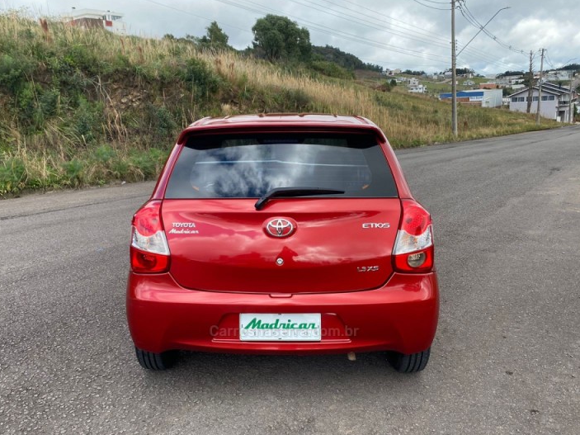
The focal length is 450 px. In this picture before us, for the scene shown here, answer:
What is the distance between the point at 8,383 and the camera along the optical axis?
8.69ft

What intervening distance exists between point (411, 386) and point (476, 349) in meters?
0.72

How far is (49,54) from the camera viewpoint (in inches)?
526

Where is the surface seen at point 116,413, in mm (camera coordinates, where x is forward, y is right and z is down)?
(2378, -917, 1034)

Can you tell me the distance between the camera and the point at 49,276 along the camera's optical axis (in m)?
4.43

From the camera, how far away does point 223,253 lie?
2.36 metres

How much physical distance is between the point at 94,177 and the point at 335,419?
9287 mm

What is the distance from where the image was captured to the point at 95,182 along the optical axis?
10086 mm

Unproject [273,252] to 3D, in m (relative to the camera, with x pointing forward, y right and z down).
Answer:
(2.34, -0.09, 0.18)

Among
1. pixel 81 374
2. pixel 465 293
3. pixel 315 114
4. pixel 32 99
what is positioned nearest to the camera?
pixel 81 374

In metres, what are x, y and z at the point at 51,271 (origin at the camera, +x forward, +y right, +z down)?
(4.60, -2.43, 0.55)

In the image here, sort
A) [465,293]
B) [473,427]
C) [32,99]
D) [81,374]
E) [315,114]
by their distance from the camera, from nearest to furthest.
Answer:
[473,427] → [81,374] → [315,114] → [465,293] → [32,99]

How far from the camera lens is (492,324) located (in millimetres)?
3469

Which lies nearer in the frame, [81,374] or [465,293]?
[81,374]

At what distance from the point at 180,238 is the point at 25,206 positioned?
683cm

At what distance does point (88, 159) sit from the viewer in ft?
35.1

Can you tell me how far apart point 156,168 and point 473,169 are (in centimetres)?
854

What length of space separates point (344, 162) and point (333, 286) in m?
0.77

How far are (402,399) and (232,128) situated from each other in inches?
71.6

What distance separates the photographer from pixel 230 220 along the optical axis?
7.81 feet

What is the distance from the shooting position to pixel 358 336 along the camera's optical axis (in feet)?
7.82

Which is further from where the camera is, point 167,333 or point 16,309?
point 16,309

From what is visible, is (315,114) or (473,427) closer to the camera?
(473,427)
